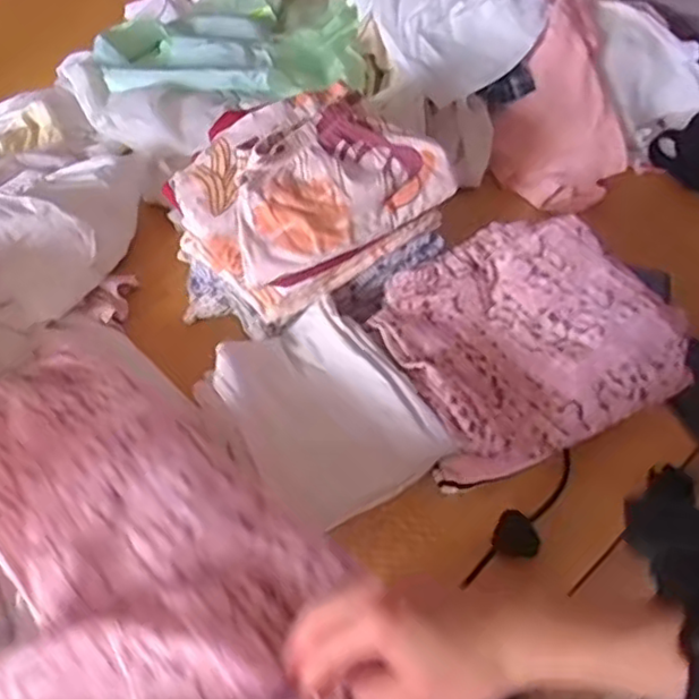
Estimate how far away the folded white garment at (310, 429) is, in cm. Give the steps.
Opposite edges: (229, 341), (367, 510)
Real span ≈ 20.9 cm
Apparent span = √((367 − 229)² + (510 − 341)²) = 218 px
Focal length ≈ 750 px
Depth = focal length × real span / apparent span = 750 × 20.9 / 218 = 71.9 cm
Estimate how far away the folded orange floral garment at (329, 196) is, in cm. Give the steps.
Opposite edges: (185, 262), (397, 128)
Real span ≈ 27.9 cm
Apparent span = √((397 − 185)² + (262 − 128)²) = 251 px
Depth = focal length × real span / apparent span = 750 × 27.9 / 251 = 83.4 cm
